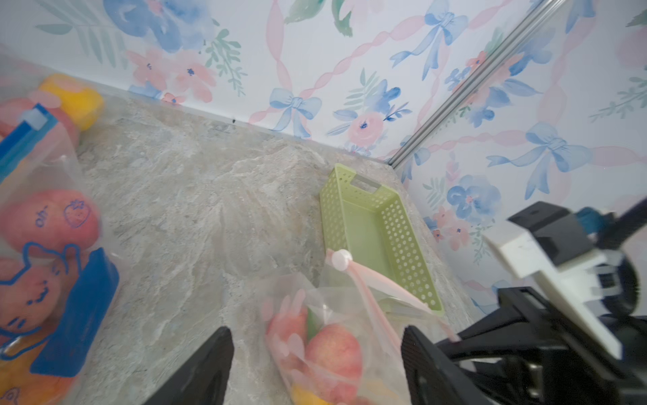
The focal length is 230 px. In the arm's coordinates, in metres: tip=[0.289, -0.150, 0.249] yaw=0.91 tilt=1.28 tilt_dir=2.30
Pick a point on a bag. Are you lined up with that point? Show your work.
Bag: pixel (61, 266)
Going straight down, the gripper lands at: (205, 396)
Offset right in the picture ≈ -0.143 m
Offset up in the picture ≈ 0.061 m
Picture right, in the arm's axes = (cos(yaw), sin(yaw)) = (cos(0.91), sin(0.91)) = (0.614, 0.790)
Picture up, in the arm's axes = (-sin(yaw), cos(yaw)) = (-0.790, 0.614)
Move = offset right · picture right + offset up · picture up = -0.143 · (0.614, 0.790) + 0.061 · (-0.790, 0.614) = (-0.136, -0.076) m
Goal = tip + move = (0.289, -0.150) + (-0.136, -0.076) = (0.153, -0.226) m
Length of the move = √((-0.136)² + (-0.076)²) = 0.156 m
Lined up (within 0.02 m)? 0.156 ≥ 0.02, so no
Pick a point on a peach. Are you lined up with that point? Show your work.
Peach: pixel (55, 218)
Going straight down, the gripper lands at: (205, 396)
Offset right in the picture ≈ -0.159 m
Offset up in the picture ≈ 0.085 m
Picture right, in the arm's axes = (cos(yaw), sin(yaw)) = (cos(0.91), sin(0.91)) = (0.614, 0.790)
Picture up, in the arm's axes = (-sin(yaw), cos(yaw)) = (-0.790, 0.614)
Move = offset right · picture right + offset up · picture up = -0.159 · (0.614, 0.790) + 0.085 · (-0.790, 0.614) = (-0.165, -0.073) m
Goal = tip + move = (0.289, -0.150) + (-0.165, -0.073) = (0.124, -0.223) m
Length of the move = √((-0.165)² + (-0.073)²) = 0.180 m
Lined up (within 0.02 m)? 0.180 ≥ 0.02, so no
